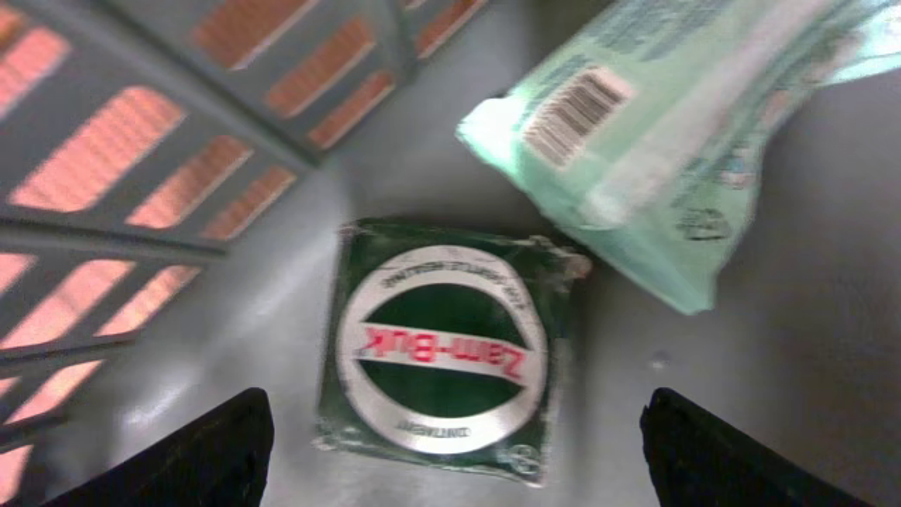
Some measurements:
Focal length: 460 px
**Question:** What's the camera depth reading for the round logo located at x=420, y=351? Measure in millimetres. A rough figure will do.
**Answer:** Depth: 123 millimeters.

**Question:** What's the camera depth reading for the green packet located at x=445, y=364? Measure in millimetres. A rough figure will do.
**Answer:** Depth: 123 millimeters.

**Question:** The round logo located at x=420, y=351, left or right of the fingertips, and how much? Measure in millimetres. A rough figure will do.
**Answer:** 8 millimeters to the left, more or less.

